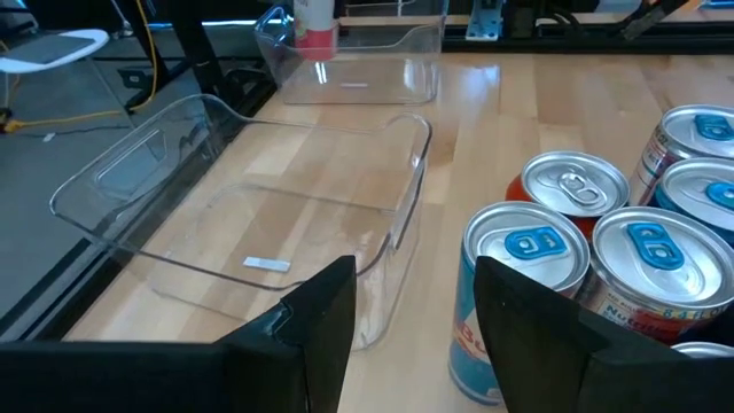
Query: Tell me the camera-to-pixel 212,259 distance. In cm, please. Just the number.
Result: 34.3
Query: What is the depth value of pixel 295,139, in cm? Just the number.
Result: 47.0
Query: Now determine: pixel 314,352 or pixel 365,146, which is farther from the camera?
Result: pixel 365,146
